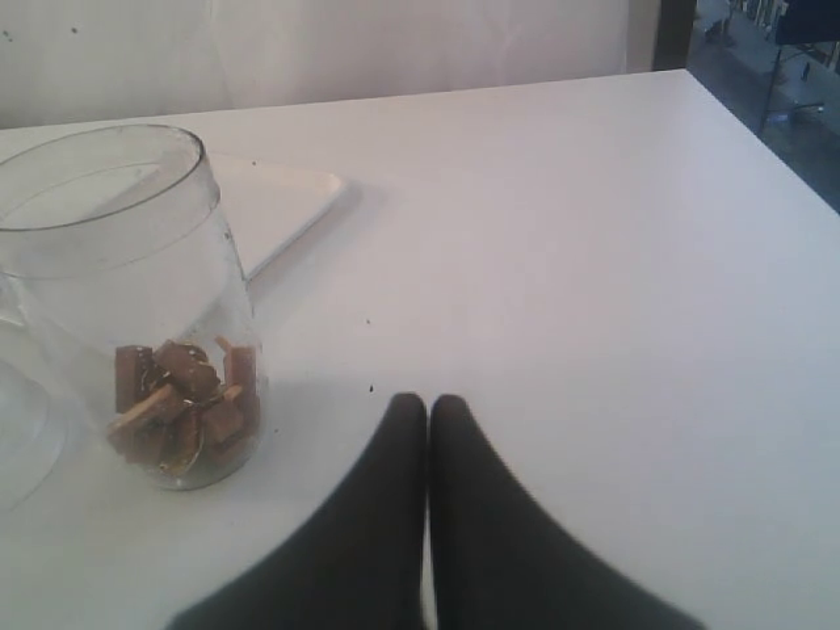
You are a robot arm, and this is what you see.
Prompt: Relative to the photo, should the tray at column 284, row 198 be pushed down or up so it arrives at the measuring cup at column 131, row 303?
Response: down

Prompt: Gripper to the right of the measuring cup at column 131, row 303? (Y/N)
Response: Y

Prompt: Is the measuring cup at column 131, row 303 supposed to come closer to the camera or go farther from the camera to get to the tray at column 284, row 198?
Response: farther

Prompt: In this view, is the tray at column 284, row 198 located to the left of the fingertips? (Y/N)
Response: Y

